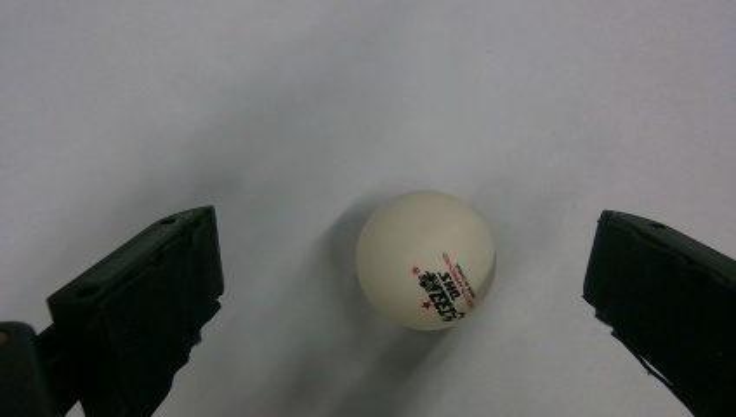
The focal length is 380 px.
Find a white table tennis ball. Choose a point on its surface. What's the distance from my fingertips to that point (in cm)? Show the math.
Where the fingertips would meet: pixel (402, 230), depth ≈ 11.2 cm
White table tennis ball: pixel (426, 256), depth ≈ 9.0 cm
Forward = object depth - fingertip depth = 9.0 - 11.2 = -2.2 cm
Right of the fingertips ≈ 0.4 cm
Down from the fingertips ≈ 0.5 cm
Straight-line distance = sqrt(forward^2 + right^2 + down^2) = sqrt((-2.2)^2 + 0.4^2 + 0.5^2) = 2.3 cm
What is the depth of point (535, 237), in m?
0.133
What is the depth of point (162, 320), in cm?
6.9
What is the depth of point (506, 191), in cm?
13.5
